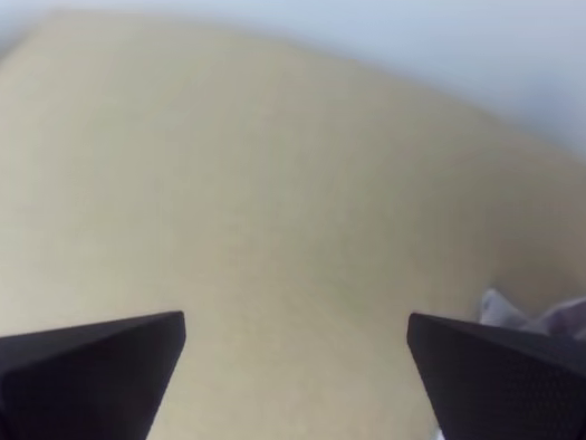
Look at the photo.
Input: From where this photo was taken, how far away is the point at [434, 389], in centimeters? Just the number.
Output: 8.8
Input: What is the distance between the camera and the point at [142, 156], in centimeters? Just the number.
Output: 26.5
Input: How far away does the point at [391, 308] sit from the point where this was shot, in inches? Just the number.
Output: 9.7
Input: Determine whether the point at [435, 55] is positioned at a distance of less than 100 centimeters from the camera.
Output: Yep
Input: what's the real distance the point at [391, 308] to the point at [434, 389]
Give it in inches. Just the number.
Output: 6.4
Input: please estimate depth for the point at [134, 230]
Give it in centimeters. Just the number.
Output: 22.8
